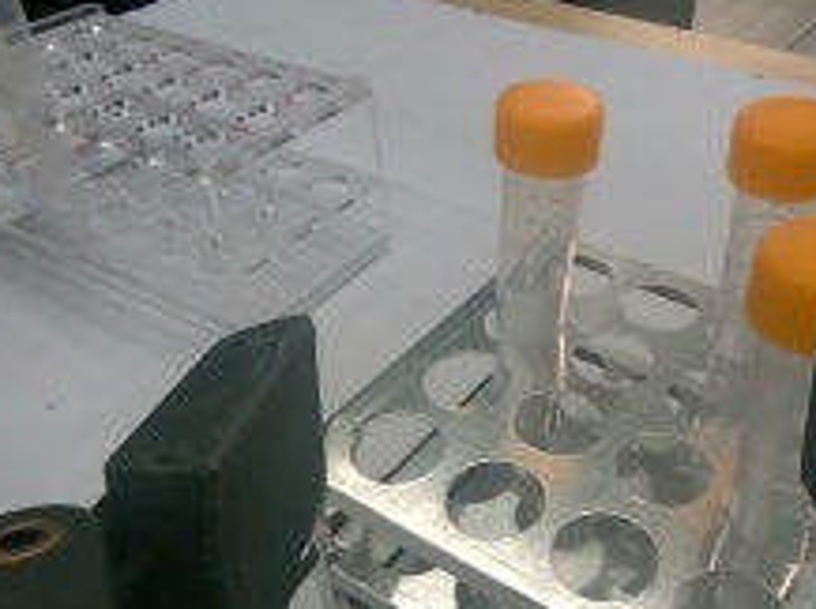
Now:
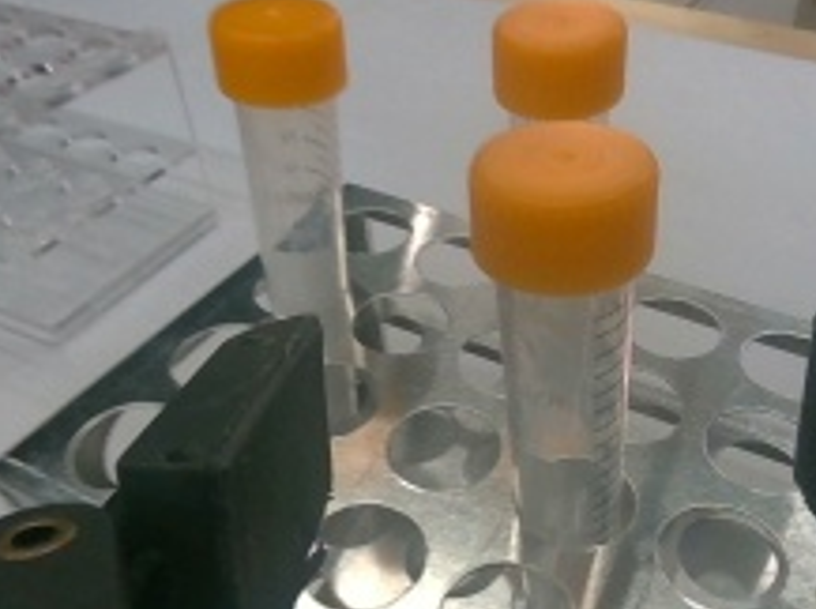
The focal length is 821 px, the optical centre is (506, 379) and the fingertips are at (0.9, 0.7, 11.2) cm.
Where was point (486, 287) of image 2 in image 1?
[702, 337]
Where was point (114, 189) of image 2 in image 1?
[312, 216]
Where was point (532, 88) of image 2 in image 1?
[767, 174]
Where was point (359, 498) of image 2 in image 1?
[597, 509]
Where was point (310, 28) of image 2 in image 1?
[581, 113]
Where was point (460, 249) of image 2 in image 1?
[660, 298]
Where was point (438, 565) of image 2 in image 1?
[667, 569]
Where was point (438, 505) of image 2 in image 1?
[664, 517]
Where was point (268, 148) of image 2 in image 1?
[513, 204]
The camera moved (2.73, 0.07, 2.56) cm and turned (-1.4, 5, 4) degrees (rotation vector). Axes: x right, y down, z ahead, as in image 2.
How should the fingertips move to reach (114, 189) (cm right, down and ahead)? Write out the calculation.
In image 1: (312, 216)
Lens distortion: small
Without the rotation = (312, 216) rotated by (1.4, -5, -4) degrees = (221, 208)
Parallax in x = 221 - 114 = 107 px
Pixels from centre = 221 - 506 = -285 px
Depth = (focal length * move right - pixels from centre * move ahead) / parallax = (821 * 2.73 - (-285) * 2.56) / 107 = (2241.33 - (-729.6)) / 107 = 2970.93 / 107 = 27.8 cm
Right of the camera = (x - centre x) * depth / focal length = (114 - 506) * 27.8 / 821 = -13.3 cm
Down from the camera = (y - centre y) * depth / focal length = (189 - 379) * 27.8 / 821 = -6.4 cm
From the fingertips = (right, down, depth) - fingertips = (-13.3, -6.4, 27.8) - (0.9, 0.7, 11.2) = (-14.2, -7.1, 16.6) cm
Between the fingers? no
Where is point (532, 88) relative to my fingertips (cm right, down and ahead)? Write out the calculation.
In image 1: (767, 174)
Lens distortion: small
Without the rotation = (767, 174) rotated by (1.4, -5, -4) degrees = (676, 142)
Parallax in x = 676 - 532 = 144 px
Pixels from centre = 676 - 506 = 170 px
Depth = (focal length * move right - pixels from centre * move ahead) / parallax = (821 * 2.73 - 170 * 2.56) / 144 = (2241.33 - 435.2) / 144 = 1806.13 / 144 = 12.5 cm
Right of the camera = (x - centre x) * depth / focal length = (532 - 506) * 12.5 / 821 = 0.4 cm
Down from the camera = (y - centre y) * depth / focal length = (88 - 379) * 12.5 / 821 = -4.4 cm
From the fingertips = (right, down, depth) - fingertips = (0.4, -4.4, 12.5) - (0.9, 0.7, 11.2) = (-0.5, -5.1, 1.3) cm
Between the fingers? no
